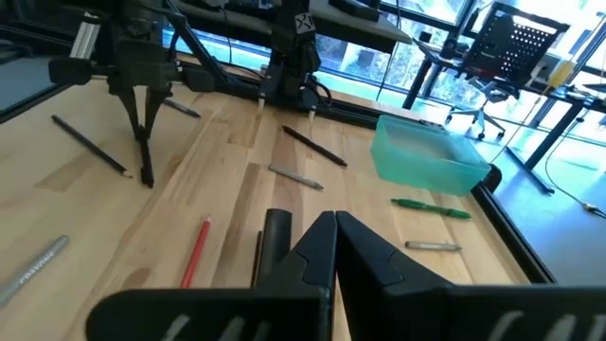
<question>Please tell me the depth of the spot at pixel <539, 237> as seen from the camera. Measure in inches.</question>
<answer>81.9 in.</answer>
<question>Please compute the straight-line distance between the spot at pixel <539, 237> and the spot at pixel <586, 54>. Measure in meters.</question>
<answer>2.786 m.</answer>
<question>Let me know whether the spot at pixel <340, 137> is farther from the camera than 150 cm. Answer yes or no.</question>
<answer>No.</answer>
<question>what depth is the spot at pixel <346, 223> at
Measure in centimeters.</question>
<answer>9.3 cm.</answer>
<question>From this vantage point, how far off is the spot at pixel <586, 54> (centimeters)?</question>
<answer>348.2 cm.</answer>
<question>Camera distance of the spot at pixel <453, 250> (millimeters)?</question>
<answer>420 mm.</answer>
